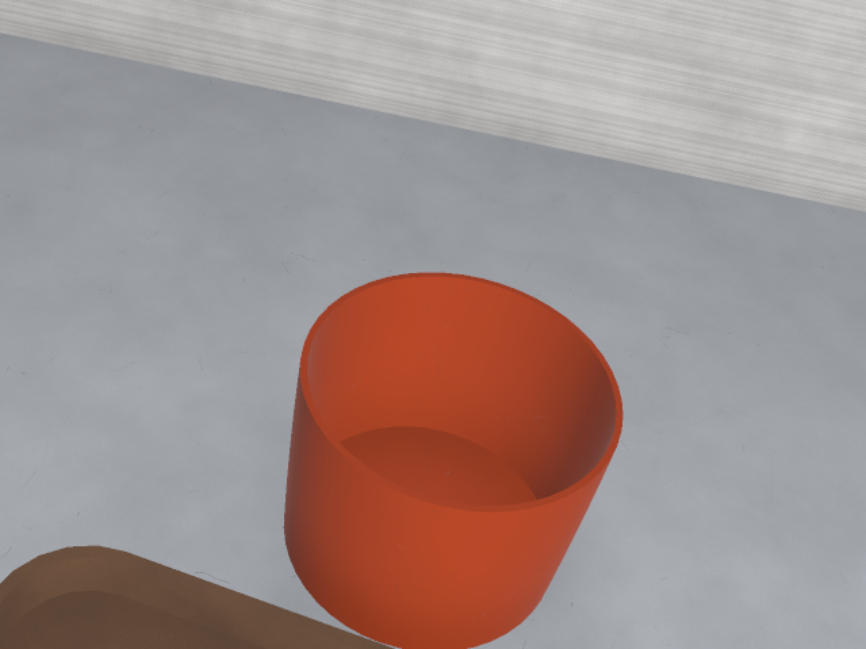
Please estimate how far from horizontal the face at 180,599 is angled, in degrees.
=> 90 degrees
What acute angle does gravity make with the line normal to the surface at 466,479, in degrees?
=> 0 degrees
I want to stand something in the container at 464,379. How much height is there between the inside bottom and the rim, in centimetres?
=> 8.9 cm
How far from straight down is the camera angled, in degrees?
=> 48 degrees
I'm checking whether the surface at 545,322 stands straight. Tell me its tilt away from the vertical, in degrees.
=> 0 degrees
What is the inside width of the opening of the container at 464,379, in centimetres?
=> 11.5 cm
